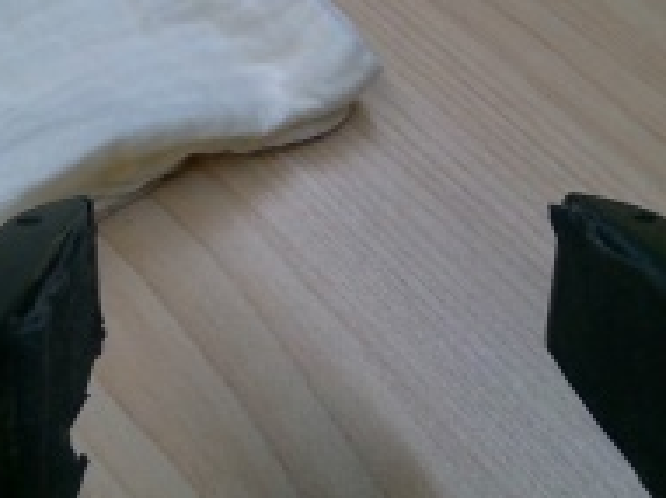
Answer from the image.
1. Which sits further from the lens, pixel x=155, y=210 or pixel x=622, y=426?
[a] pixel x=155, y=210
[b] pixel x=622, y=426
a
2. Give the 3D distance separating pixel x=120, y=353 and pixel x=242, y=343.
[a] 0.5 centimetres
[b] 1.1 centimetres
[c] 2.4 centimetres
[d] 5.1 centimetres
c
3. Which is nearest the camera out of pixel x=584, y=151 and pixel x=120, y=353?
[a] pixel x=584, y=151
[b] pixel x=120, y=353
b
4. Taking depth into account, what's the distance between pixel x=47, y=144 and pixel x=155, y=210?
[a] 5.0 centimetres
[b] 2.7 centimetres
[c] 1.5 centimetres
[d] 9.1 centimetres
b
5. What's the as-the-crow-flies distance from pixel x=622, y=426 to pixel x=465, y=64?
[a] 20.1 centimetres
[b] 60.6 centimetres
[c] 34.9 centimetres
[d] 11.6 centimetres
d
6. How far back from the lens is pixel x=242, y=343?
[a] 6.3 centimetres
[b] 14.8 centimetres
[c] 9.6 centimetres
b
